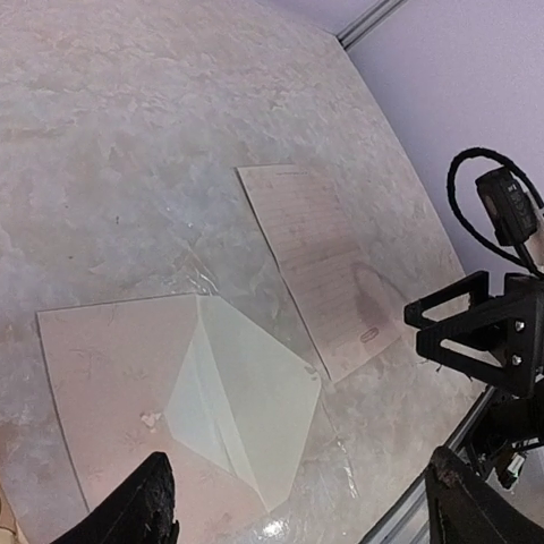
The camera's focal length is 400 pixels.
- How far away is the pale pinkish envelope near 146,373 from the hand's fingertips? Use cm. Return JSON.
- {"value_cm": 16.3}
